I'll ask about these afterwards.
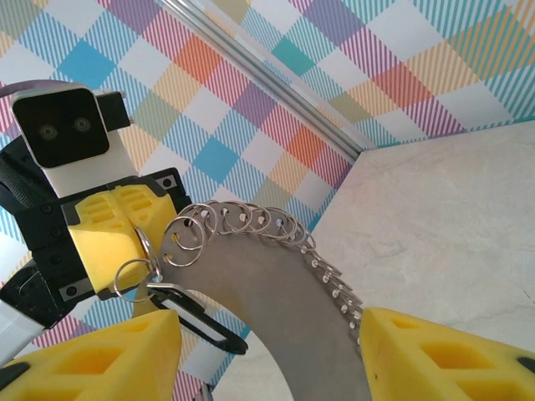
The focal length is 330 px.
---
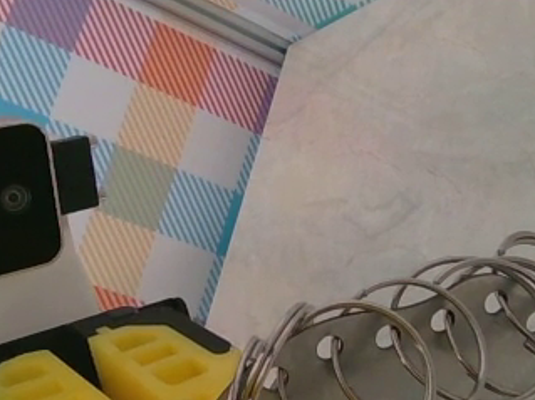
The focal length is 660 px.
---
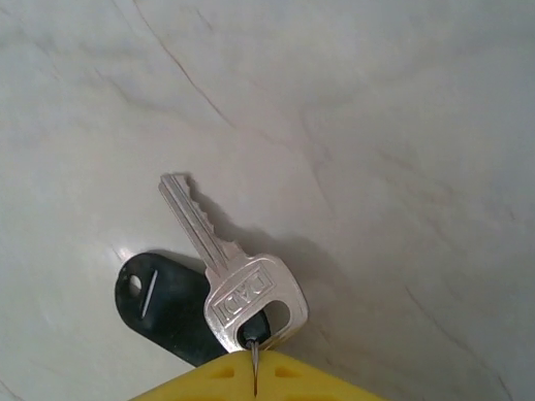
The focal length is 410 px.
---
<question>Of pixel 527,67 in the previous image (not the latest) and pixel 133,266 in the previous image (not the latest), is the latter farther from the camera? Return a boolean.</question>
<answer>True</answer>
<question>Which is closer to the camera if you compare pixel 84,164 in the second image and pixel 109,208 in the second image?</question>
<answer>Pixel 84,164 in the second image is the nearer one.</answer>
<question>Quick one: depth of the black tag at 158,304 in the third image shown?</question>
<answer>10.6 centimeters from the camera.</answer>
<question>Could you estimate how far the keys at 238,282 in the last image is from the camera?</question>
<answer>It's roughly 9.8 centimeters from the lens.</answer>
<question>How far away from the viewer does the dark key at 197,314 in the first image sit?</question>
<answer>I'd say 14.3 centimeters.</answer>
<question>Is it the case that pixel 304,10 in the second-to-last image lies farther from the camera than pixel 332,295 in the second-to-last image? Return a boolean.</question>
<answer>True</answer>
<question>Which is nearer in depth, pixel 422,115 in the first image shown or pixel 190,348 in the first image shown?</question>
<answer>That's pixel 422,115 in the first image shown.</answer>
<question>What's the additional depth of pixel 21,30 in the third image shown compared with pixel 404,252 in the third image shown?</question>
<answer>Just about 2.5 centimeters.</answer>
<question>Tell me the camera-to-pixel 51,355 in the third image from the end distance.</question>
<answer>It's 6.6 centimeters away.</answer>
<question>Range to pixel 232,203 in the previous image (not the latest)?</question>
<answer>I'd estimate 88.3 centimeters.</answer>
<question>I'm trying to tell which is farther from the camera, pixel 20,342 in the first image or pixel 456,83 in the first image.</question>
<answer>Pixel 456,83 in the first image is further away.</answer>
